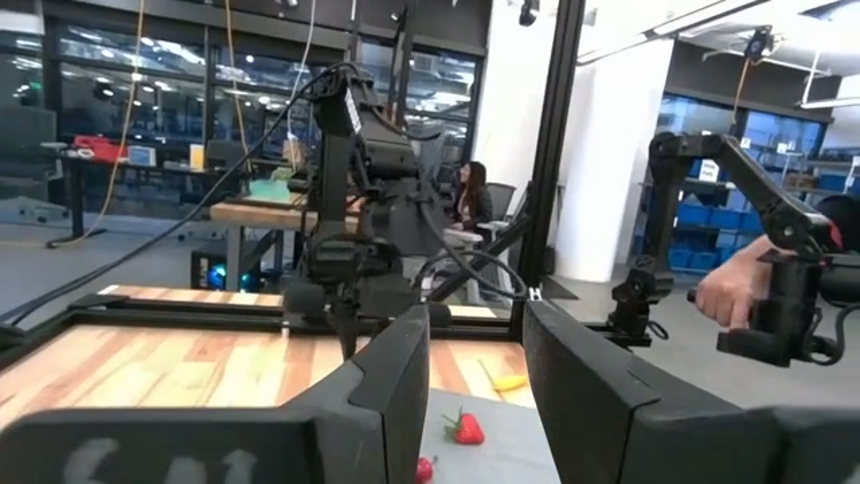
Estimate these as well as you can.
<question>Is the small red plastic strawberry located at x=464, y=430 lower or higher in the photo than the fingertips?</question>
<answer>lower</answer>
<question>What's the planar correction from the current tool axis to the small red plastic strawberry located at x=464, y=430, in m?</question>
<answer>0.022 meters to the right, 0.306 meters down</answer>
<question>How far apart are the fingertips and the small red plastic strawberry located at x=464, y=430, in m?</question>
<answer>0.424 meters</answer>
